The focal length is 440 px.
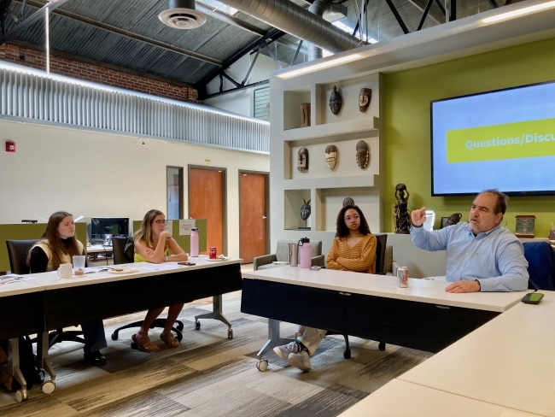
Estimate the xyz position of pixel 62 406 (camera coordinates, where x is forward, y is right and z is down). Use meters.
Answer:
(2.62, -1.27, 1.17)

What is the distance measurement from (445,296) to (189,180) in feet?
20.5

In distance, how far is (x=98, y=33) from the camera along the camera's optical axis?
7262 mm

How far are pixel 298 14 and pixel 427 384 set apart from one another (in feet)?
16.4

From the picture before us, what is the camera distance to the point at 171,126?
287 inches

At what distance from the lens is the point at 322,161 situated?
5.66m

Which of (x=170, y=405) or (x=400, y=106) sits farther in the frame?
(x=400, y=106)

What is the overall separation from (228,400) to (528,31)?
3968 millimetres

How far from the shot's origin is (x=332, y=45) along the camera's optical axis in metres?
6.07

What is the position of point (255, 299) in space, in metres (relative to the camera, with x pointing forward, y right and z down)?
(2.97, -0.15, 0.61)

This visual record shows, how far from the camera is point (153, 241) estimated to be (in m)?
3.86

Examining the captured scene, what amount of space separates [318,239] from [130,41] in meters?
4.97

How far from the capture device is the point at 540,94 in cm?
402

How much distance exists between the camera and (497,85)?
437cm

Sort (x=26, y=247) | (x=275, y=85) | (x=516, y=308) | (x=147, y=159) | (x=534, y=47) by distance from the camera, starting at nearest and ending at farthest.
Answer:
(x=516, y=308) < (x=26, y=247) < (x=534, y=47) < (x=275, y=85) < (x=147, y=159)

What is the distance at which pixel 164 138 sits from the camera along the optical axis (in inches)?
283

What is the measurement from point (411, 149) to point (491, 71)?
110 cm

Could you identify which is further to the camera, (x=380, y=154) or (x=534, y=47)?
(x=380, y=154)

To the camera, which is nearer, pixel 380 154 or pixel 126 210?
pixel 380 154

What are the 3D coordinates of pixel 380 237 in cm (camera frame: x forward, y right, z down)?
(416, 97, 28)

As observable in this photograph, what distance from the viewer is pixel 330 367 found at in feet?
10.5

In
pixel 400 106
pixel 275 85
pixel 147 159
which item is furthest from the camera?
pixel 147 159

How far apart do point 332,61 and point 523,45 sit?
1.81 metres
